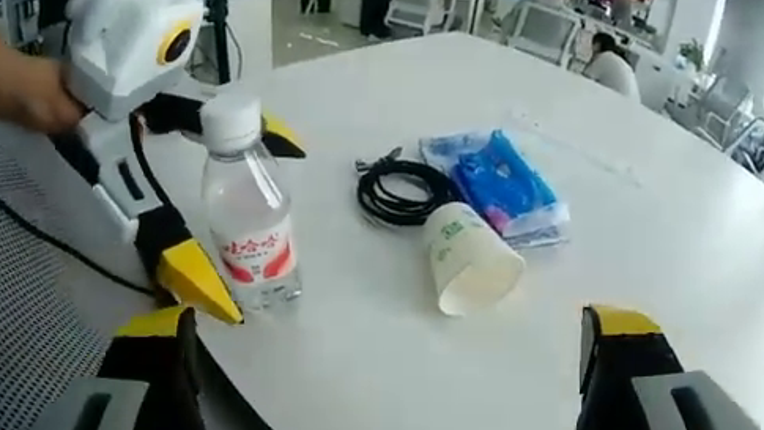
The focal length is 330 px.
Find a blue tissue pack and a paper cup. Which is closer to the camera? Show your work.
Blue tissue pack: at (496, 183), depth ≈ 36.6 cm
Paper cup: at (467, 257), depth ≈ 23.5 cm
Comparison: 23.5 < 36.6
Answer: paper cup
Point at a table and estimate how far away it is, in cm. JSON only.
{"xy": [541, 396], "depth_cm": 19.5}
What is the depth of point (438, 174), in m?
0.385
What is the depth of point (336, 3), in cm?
447.9
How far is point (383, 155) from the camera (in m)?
0.444
